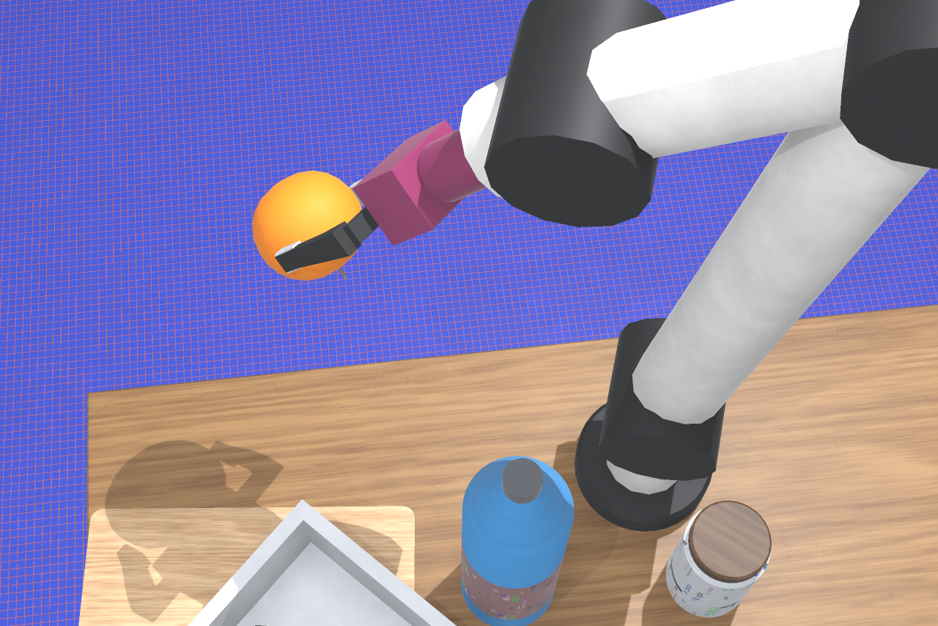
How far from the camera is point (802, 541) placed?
1.303m

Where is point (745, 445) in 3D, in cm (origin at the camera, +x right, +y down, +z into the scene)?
(27.2, 13.0, 134.4)

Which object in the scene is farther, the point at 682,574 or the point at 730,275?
the point at 682,574

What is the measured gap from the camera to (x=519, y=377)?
54.01 inches

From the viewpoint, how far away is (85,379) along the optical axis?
2077mm

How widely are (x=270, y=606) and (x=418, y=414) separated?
235mm

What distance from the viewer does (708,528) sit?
1167 mm

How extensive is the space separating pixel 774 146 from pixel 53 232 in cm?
118.0

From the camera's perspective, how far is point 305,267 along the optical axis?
39.44 inches

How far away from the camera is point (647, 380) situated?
1.097 m

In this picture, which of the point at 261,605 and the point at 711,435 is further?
the point at 261,605

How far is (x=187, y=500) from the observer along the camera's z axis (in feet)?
4.313

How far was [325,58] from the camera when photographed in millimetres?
2331

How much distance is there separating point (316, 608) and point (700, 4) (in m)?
1.487

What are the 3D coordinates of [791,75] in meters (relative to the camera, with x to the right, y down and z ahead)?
(0.164, -0.121, 0.696)

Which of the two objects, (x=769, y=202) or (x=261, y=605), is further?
(x=261, y=605)

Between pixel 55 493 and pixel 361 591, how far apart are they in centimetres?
88.4
